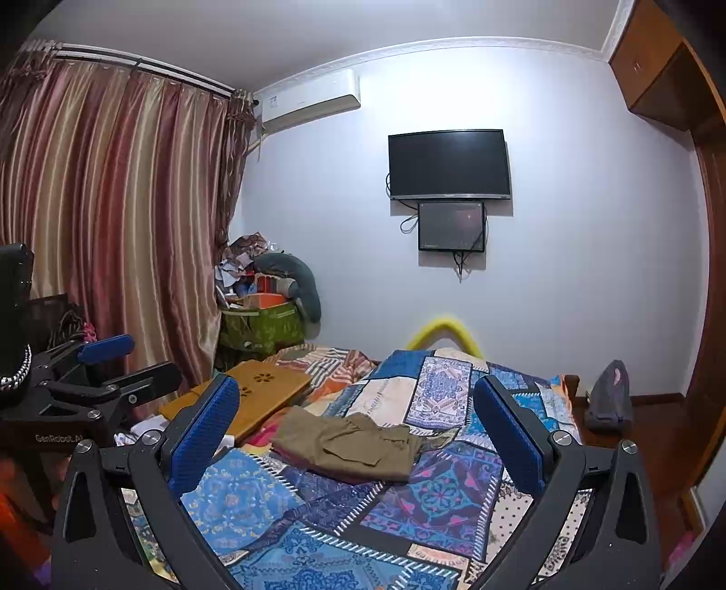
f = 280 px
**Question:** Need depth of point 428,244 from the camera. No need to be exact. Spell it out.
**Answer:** One hundred fifty-eight centimetres.

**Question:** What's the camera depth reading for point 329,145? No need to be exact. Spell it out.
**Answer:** One hundred eighty-two centimetres.

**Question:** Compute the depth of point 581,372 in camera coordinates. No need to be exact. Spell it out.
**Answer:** One hundred thirty-two centimetres.

